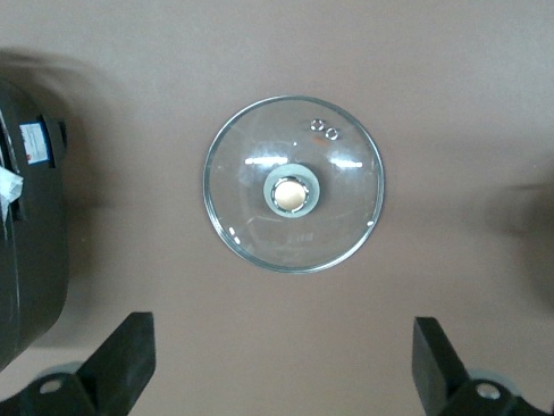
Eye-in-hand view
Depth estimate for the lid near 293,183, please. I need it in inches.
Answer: About 21.1 in
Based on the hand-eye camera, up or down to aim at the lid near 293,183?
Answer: Up
